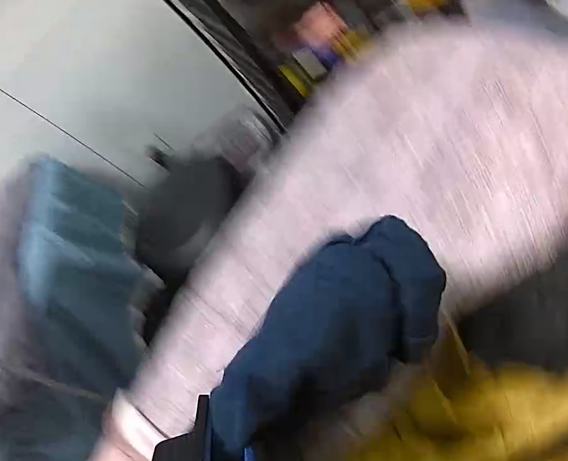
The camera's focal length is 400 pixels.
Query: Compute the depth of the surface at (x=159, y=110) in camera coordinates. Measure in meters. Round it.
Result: 1.07 meters
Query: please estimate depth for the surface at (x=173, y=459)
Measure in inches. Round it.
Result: 3 inches
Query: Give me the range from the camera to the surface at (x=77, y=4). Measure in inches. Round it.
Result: 31 inches
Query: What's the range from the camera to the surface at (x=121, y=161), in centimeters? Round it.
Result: 112 centimeters
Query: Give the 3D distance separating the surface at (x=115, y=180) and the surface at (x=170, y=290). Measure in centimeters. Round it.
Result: 55 centimeters
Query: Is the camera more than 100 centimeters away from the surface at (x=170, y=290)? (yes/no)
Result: No
